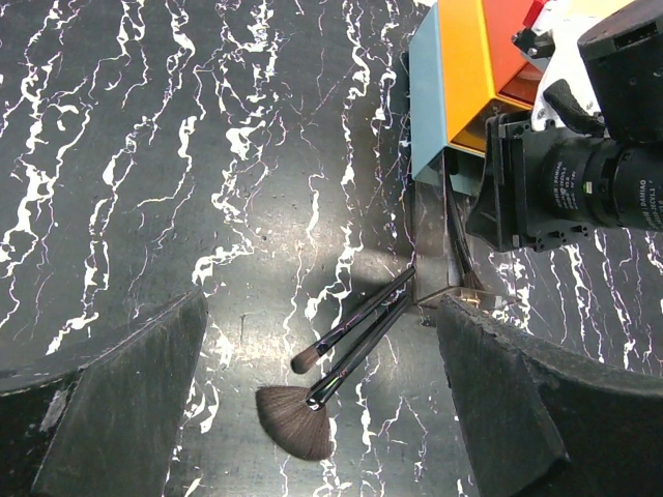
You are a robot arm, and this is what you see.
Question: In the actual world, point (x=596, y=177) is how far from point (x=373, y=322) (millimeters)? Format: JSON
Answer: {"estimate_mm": 231}

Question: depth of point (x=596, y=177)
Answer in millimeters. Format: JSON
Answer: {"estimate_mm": 230}

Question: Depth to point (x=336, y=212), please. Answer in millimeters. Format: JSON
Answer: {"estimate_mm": 435}

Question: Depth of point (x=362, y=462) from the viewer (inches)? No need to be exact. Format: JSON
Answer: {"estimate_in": 14}

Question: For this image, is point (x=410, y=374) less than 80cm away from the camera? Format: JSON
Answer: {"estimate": true}

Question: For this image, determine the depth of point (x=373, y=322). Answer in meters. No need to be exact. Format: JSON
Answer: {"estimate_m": 0.40}

